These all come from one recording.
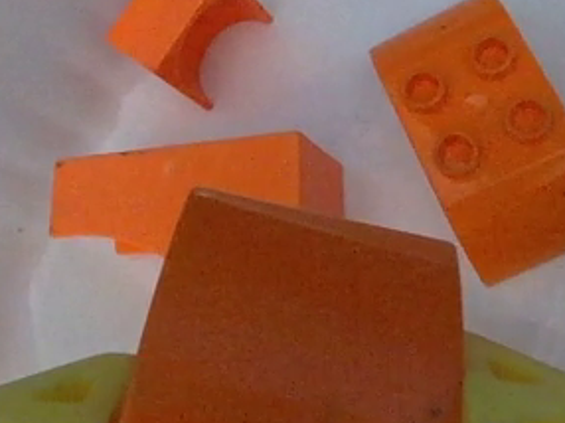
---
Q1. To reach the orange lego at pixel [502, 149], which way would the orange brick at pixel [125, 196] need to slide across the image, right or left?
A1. right

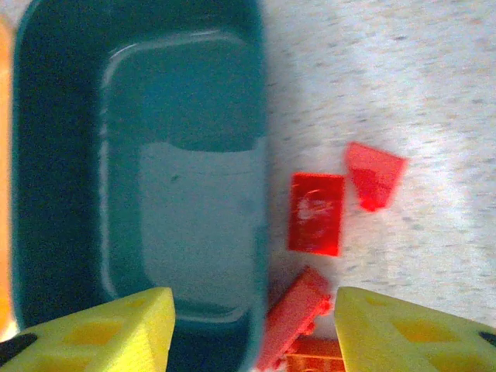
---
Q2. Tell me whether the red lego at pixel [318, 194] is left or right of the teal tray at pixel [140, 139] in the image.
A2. right

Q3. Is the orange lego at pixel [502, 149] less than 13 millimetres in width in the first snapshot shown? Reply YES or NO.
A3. NO.

